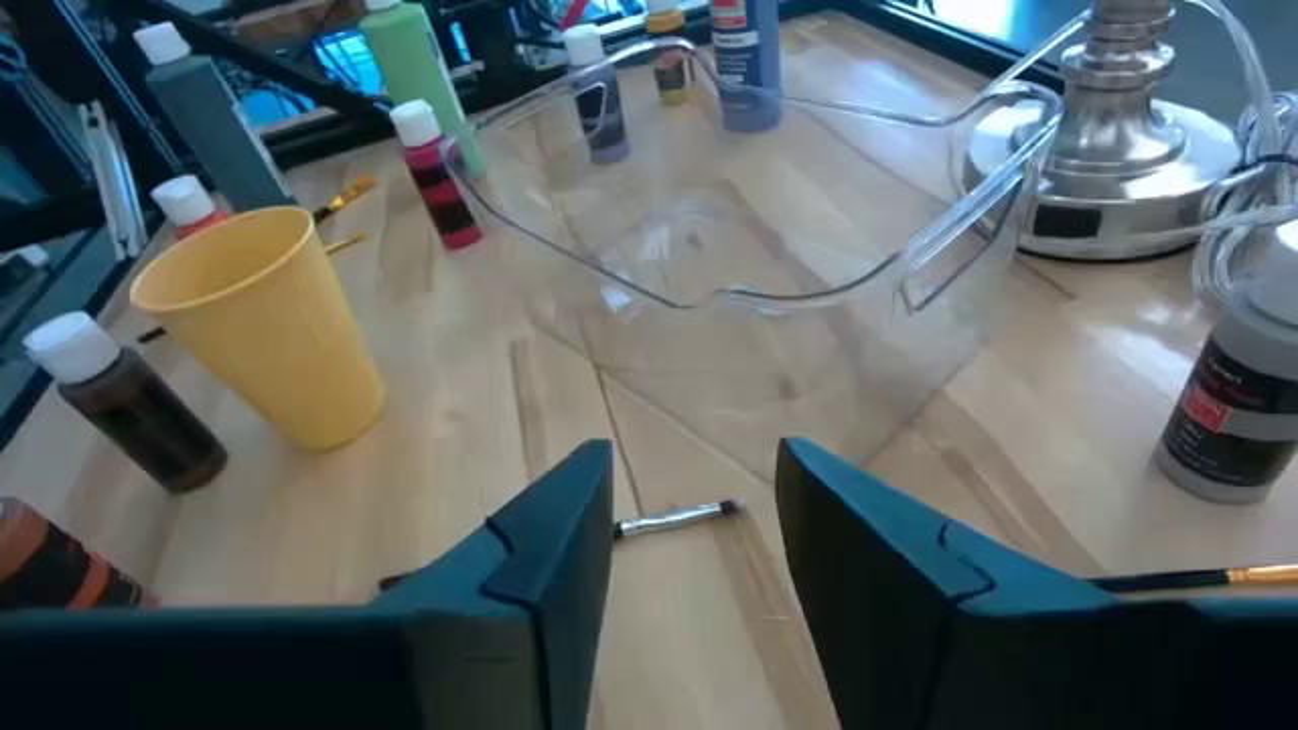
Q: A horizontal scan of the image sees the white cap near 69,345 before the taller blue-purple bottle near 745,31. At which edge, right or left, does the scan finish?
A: right
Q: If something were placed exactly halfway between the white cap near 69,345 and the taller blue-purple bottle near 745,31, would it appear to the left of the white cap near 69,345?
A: no
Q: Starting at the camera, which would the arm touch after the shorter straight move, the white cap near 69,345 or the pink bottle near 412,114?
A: the white cap
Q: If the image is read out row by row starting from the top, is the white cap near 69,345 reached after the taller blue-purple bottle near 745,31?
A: yes
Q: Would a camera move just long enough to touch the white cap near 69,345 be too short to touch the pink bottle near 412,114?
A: yes
